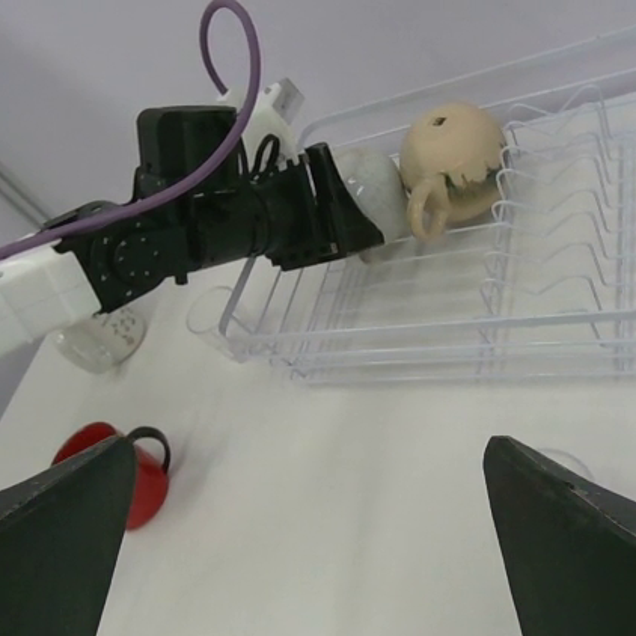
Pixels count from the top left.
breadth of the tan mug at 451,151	8.9 cm
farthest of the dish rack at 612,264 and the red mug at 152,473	the red mug
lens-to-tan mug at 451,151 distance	53.4 cm
